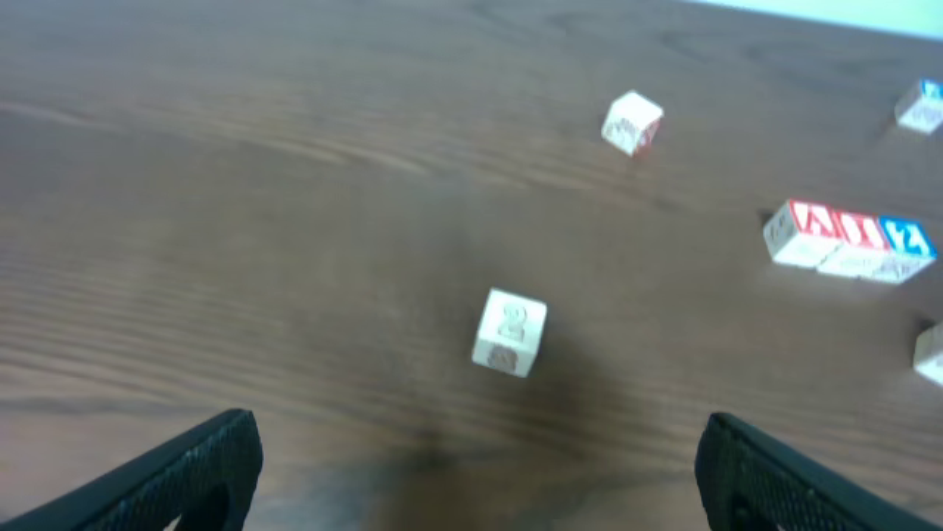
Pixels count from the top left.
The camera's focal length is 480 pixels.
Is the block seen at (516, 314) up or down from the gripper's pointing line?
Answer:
down
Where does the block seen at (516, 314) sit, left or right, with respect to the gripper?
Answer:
right
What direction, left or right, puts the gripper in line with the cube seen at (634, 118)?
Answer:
right
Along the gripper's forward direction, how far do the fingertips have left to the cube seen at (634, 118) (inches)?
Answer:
around 11.5 in
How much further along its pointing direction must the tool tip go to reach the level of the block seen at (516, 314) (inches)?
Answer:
around 5.3 in
